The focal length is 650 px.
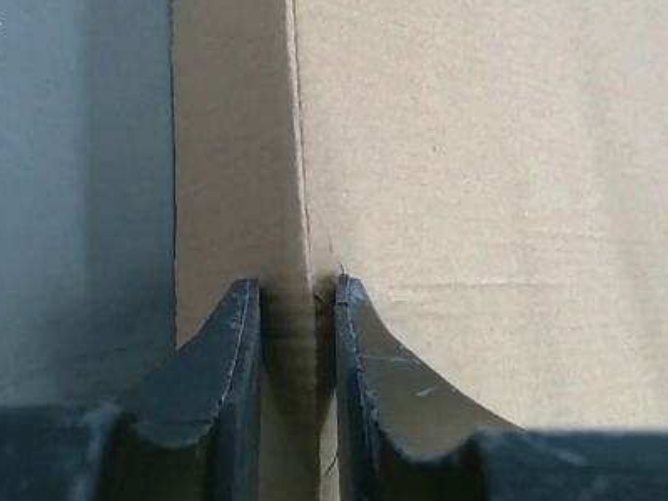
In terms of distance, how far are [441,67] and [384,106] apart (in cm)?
2.7

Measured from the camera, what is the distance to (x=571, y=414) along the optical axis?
0.639 ft

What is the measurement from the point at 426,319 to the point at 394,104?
0.06m

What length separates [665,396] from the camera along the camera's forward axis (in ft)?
0.74

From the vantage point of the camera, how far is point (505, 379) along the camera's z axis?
0.18 meters

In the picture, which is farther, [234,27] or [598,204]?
[598,204]

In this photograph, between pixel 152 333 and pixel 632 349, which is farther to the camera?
pixel 632 349

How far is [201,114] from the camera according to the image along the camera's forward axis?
174 mm

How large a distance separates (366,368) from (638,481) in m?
0.06

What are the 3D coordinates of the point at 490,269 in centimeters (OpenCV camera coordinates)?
(4.2, 0.5, 18.1)

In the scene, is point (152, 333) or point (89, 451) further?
point (152, 333)

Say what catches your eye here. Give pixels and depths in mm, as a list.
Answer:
- box (505, 144): 192 mm

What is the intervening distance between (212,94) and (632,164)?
15.0 centimetres

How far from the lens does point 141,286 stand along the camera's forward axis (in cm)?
17.8

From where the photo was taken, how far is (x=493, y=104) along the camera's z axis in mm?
191

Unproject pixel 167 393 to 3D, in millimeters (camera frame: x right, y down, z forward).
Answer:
(-21, 18, 84)

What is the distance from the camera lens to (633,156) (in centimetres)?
23.3

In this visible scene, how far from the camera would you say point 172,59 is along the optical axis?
7.45 inches
